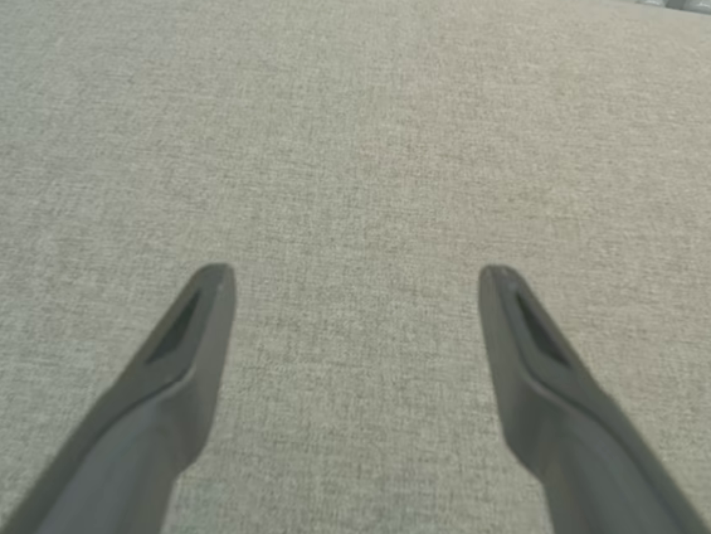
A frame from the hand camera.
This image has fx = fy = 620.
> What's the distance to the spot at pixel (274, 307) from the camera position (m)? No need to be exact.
0.18 metres
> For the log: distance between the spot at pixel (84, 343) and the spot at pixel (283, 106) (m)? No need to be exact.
0.12 metres
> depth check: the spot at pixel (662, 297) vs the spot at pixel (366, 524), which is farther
the spot at pixel (662, 297)
